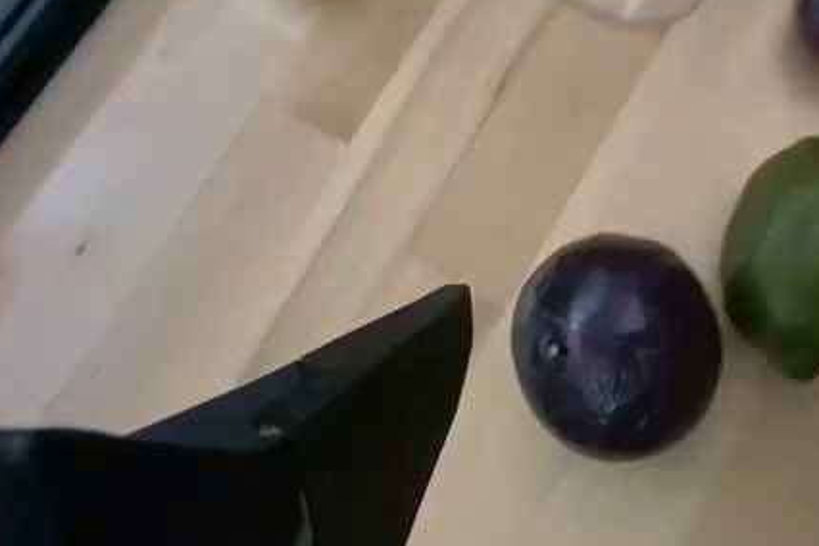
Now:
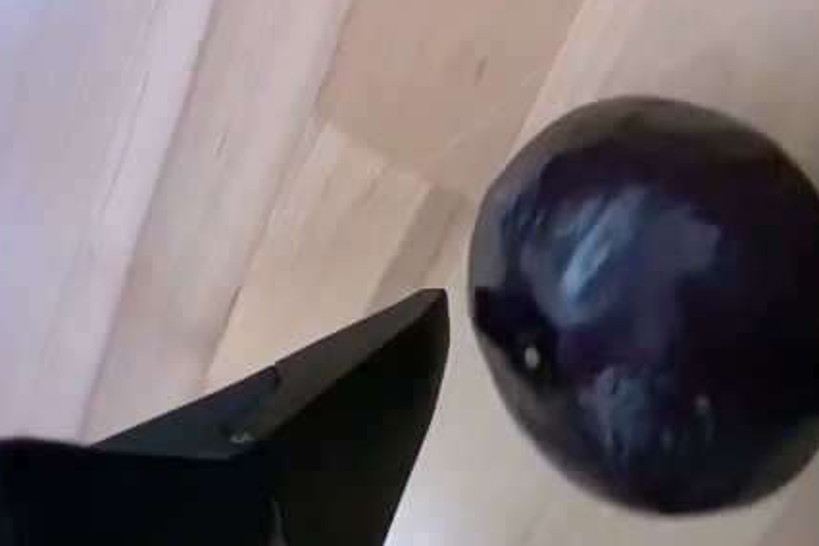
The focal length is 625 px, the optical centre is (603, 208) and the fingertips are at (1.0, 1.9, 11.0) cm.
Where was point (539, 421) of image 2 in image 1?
[551, 401]
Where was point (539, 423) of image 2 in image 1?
[551, 402]
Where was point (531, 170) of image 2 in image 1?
[549, 262]
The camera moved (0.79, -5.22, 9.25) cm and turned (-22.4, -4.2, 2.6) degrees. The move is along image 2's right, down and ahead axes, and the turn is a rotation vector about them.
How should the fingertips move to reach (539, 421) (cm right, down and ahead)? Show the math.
In image 1: (551, 401)
Lens distortion: small
Without the rotation = (551, 401) rotated by (22.4, 4.2, -2.6) degrees = (602, 151)
Disparity in y = 151 − 421 = -270 px
Pixels from centre = 151 − 208 = -57 px
Depth = (focal length × move down − pixels from centre × move ahead) / disparity = (625 × (-5.22) − (-57) × 9.25) / (-270) = (-3262.5 − (-527.25)) / (-270) = -2735.25 / (-270) = 10.1 cm
Right of the camera = (x − centre x) × depth / focal length = (539 − 603) × 10.1 / 625 = -1.0 cm
Down from the camera = (y − centre y) × depth / focal length = (421 − 208) × 10.1 / 625 = 3.4 cm
Offset = (right, down, depth) − fingertips = (-1.0, 3.4, 10.1) − (1.0, 1.9, 11.0) = (-2.0, 1.5, -0.9) cm
Is that point where the fingertips would close? maybe
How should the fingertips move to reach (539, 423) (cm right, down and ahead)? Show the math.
In image 1: (551, 402)
Lens distortion: small
Without the rotation = (551, 402) rotated by (22.4, 4.2, -2.6) degrees = (602, 152)
Disparity in y = 152 − 423 = -271 px
Pixels from centre = 152 − 208 = -56 px
Depth = (focal length × move down − pixels from centre × move ahead) / disparity = (625 × (-5.22) − (-56) × 9.25) / (-271) = (-3262.5 − (-518)) / (-271) = -2744.5 / (-271) = 10.1 cm
Right of the camera = (x − centre x) × depth / focal length = (539 − 603) × 10.1 / 625 = -1.0 cm
Down from the camera = (y − centre y) × depth / focal length = (423 − 208) × 10.1 / 625 = 3.5 cm
Offset = (right, down, depth) − fingertips = (-1.0, 3.5, 10.1) − (1.0, 1.9, 11.0) = (-2.0, 1.6, -0.9) cm
Is that point where the fingertips would close? maybe
